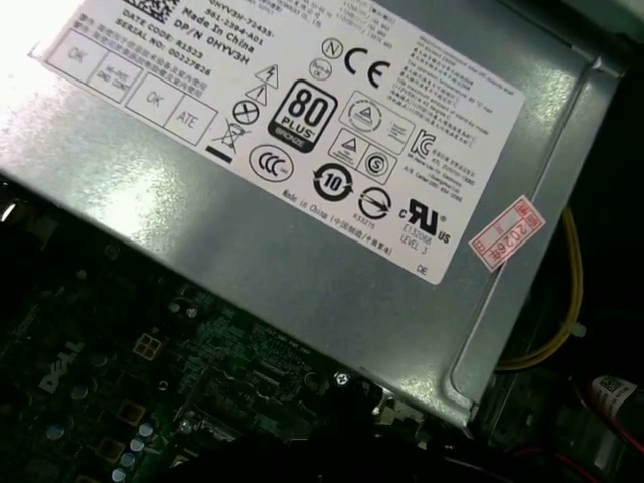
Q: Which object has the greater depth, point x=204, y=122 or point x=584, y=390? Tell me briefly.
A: Between point x=204, y=122 and point x=584, y=390, the one lying at greater depth is point x=584, y=390.
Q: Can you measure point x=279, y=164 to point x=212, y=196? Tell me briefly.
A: The distance separating point x=279, y=164 and point x=212, y=196 is roughly 13 millimeters.
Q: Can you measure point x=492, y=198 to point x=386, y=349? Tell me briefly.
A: As the crow flies, point x=492, y=198 to point x=386, y=349 is 34 millimeters.
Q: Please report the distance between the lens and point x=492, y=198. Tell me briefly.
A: Point x=492, y=198 is at a depth of 74 millimeters.
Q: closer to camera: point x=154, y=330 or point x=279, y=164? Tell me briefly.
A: Point x=154, y=330 and point x=279, y=164 differ in depth, and the closer of them is point x=279, y=164.
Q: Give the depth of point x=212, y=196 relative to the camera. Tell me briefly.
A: The z-distance from the camera to point x=212, y=196 is 67 millimeters.
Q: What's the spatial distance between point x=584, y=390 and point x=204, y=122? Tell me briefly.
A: distance from point x=584, y=390 to point x=204, y=122 is roughly 191 millimeters
